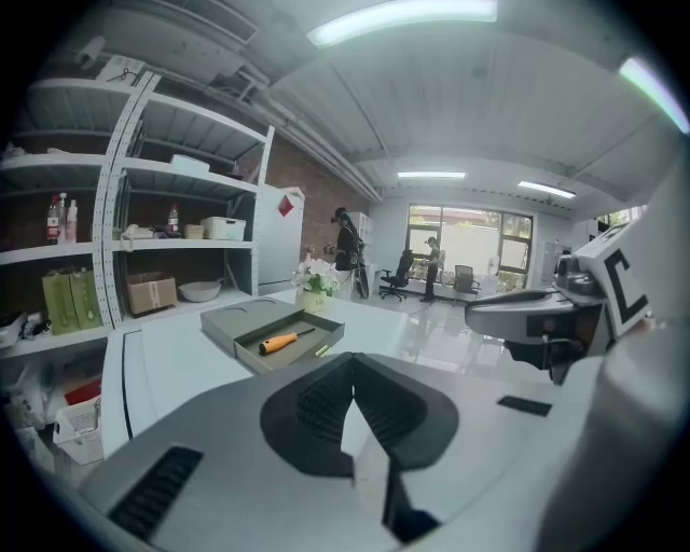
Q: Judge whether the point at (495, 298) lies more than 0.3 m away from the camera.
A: No
